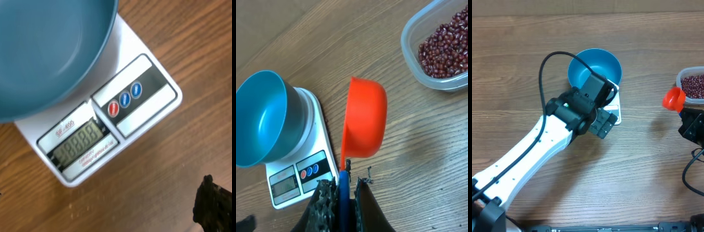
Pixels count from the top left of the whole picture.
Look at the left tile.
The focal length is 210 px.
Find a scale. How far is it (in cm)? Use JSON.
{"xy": [134, 97], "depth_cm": 20.4}
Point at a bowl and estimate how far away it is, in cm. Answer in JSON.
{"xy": [2, 52], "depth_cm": 20.2}
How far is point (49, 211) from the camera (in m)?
0.232
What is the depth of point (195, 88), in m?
0.215
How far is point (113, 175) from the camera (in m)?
0.224
